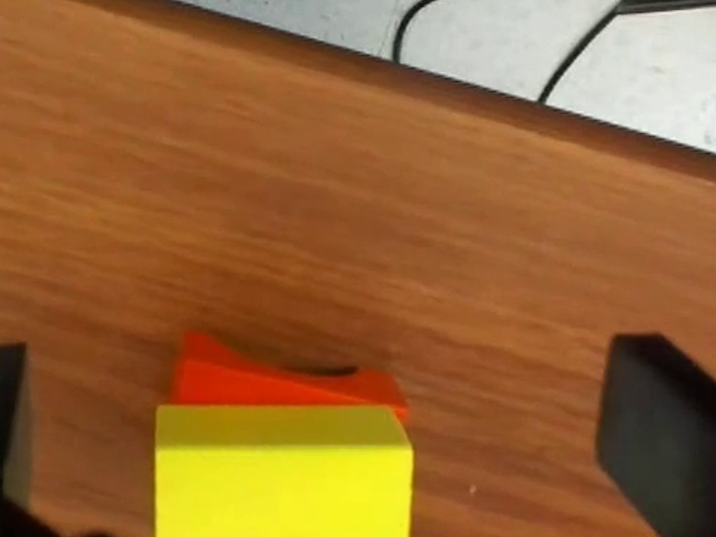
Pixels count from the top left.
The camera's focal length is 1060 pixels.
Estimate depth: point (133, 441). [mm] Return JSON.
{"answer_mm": 300}
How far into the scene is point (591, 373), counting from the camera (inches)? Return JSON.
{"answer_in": 12.4}
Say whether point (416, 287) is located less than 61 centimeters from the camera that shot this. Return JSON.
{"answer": true}
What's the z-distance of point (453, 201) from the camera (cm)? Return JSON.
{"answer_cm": 29.9}
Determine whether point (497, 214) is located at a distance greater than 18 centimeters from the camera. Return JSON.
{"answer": true}
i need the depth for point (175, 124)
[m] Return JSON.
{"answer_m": 0.284}
